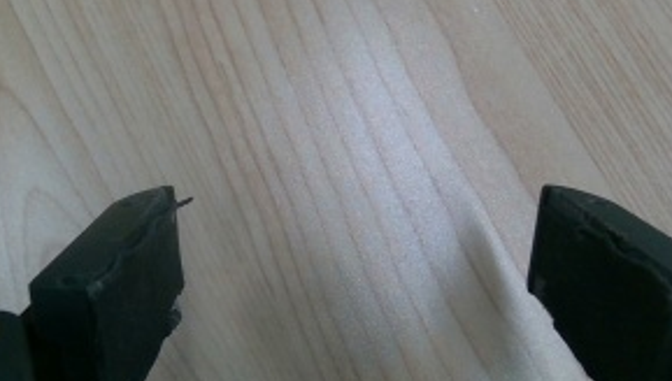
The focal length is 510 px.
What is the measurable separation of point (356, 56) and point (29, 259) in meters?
0.097

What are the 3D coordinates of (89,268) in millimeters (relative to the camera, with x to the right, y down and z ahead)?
(-32, 10, 64)

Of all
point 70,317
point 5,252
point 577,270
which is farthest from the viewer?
point 5,252

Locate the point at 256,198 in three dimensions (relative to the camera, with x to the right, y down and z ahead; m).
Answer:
(-0.020, 0.002, 0.125)

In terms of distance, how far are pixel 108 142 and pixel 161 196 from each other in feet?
0.159

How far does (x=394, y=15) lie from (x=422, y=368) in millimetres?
91

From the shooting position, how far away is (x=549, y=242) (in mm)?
91

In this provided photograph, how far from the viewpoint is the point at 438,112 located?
13.2 cm

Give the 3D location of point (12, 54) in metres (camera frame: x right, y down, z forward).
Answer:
(-0.086, -0.036, 0.130)

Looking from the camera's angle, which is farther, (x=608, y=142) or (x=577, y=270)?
(x=608, y=142)

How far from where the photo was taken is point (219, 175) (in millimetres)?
126

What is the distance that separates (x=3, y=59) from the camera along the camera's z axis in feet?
0.425

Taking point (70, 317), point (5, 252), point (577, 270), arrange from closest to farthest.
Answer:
point (70, 317) < point (577, 270) < point (5, 252)

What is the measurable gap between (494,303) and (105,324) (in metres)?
0.090

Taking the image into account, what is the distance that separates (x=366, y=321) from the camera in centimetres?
12.1

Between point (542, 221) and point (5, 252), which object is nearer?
point (542, 221)

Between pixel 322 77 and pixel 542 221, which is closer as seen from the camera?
pixel 542 221

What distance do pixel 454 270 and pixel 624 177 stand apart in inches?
1.98

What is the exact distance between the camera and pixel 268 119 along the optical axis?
13.0 cm

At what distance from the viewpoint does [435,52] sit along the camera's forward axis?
0.136 metres

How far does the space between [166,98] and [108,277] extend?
2.98 inches

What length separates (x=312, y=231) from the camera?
0.124 m

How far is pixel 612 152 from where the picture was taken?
5.20 inches
